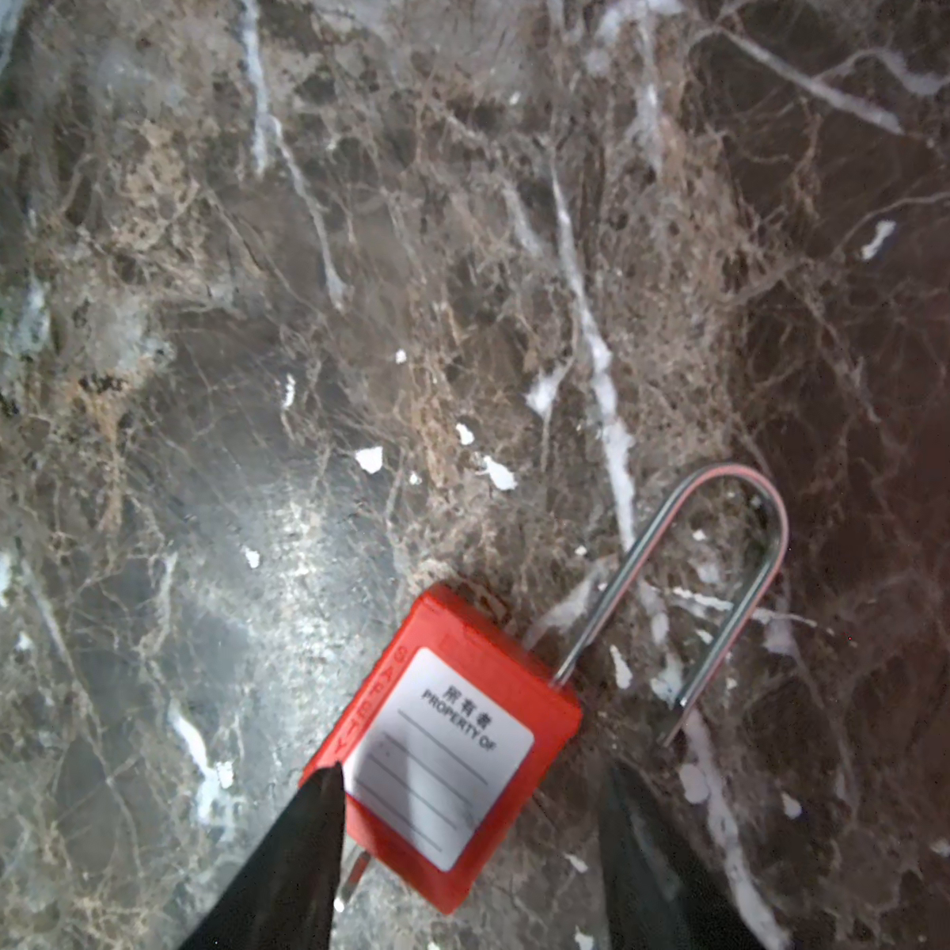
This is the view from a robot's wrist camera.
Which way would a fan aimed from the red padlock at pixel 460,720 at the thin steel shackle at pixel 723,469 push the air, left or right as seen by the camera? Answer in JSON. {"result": "right"}
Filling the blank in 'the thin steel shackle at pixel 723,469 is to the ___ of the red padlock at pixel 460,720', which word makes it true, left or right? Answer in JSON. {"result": "right"}
